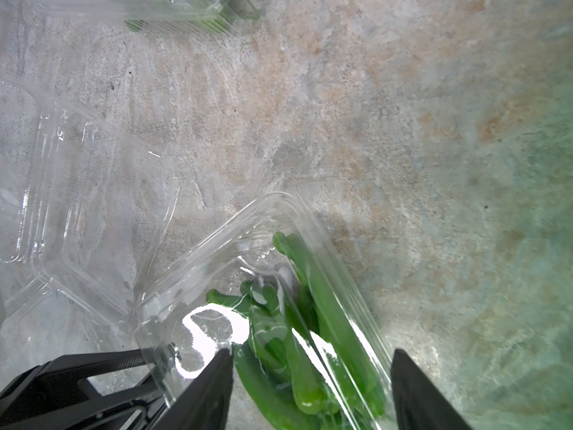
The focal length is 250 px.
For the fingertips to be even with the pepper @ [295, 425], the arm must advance 0.7 in.
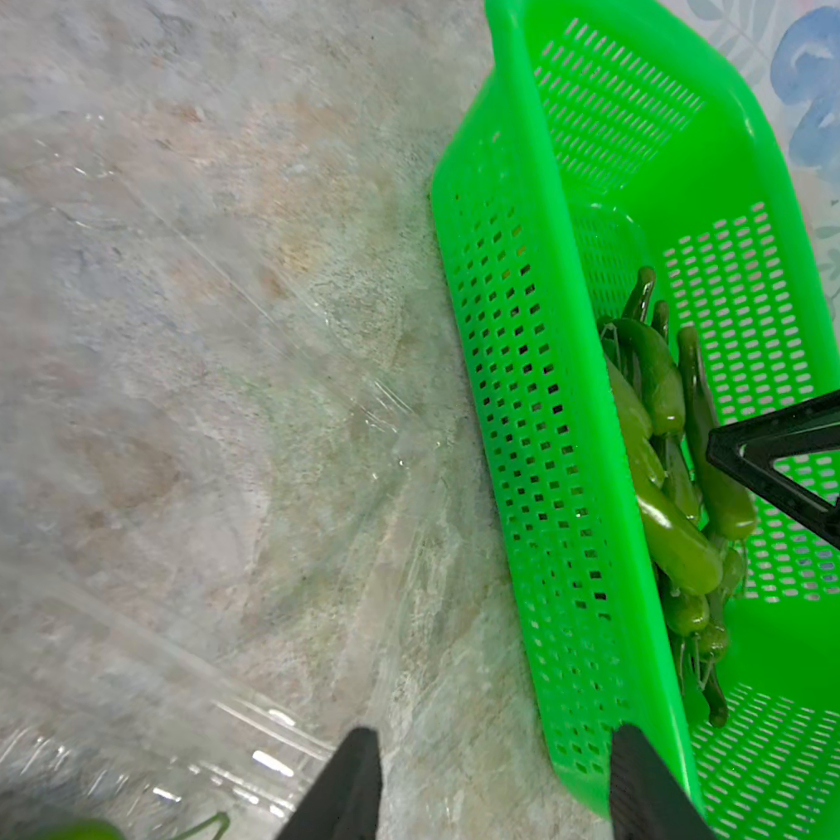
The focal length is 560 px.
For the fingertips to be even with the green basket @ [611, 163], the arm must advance 12.6 in.
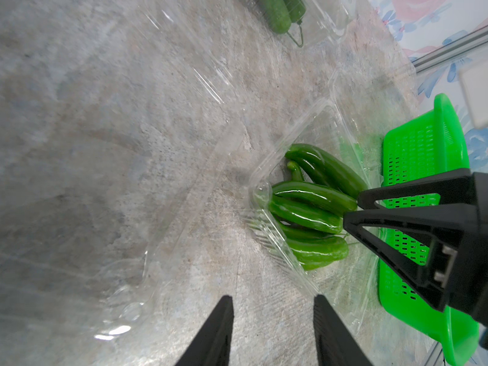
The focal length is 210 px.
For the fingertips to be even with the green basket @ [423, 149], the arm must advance 9.5 in.
